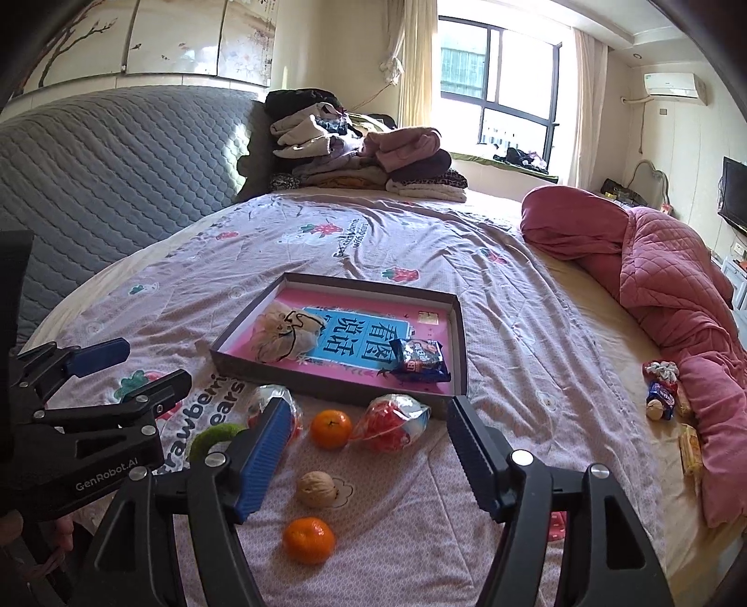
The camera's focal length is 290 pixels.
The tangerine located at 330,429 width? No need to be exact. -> 0.04 meters.
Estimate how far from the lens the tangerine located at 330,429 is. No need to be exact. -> 0.24 meters.
